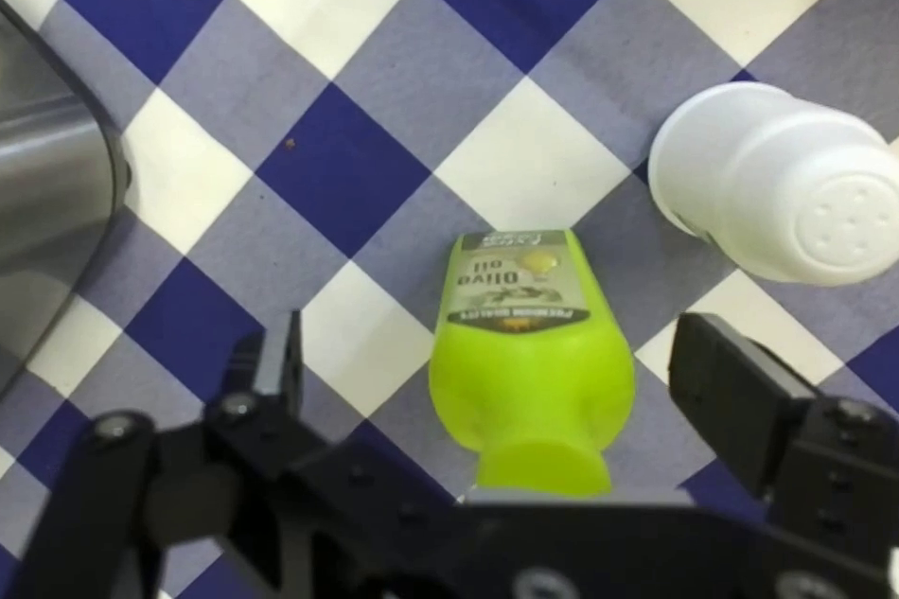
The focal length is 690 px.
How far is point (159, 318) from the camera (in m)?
0.258
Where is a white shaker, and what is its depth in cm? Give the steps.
Position in the image: (784, 184)
Endpoints: (753, 274), (815, 104)
Size in the image = sqrt((815 - 753)**2 + (274 - 104)**2) = 181 px
Actual size ~ 4.0 cm
Depth = focal length * actual size / size in the image = 690 * 4.0 / 181 = 15.2 cm
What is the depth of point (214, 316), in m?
0.254
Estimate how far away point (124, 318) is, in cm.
26.1
